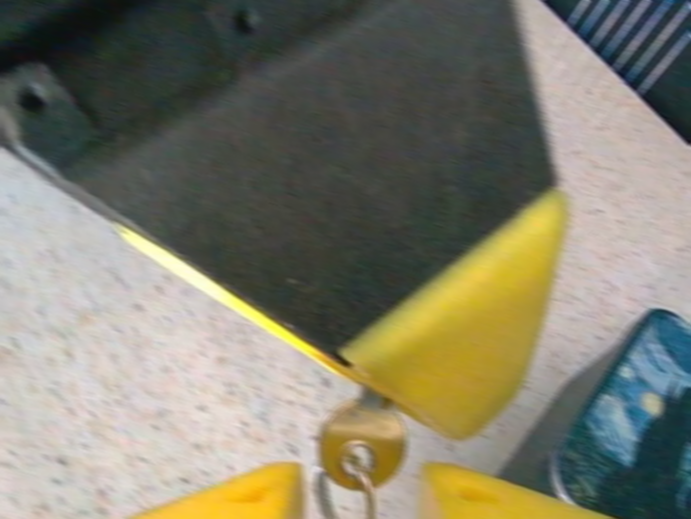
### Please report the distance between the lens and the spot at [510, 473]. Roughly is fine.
11 in.

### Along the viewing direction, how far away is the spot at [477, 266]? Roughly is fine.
3 in.

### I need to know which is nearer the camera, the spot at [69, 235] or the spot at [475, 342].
The spot at [475, 342].

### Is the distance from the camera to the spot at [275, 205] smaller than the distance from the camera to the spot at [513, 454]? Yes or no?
Yes.

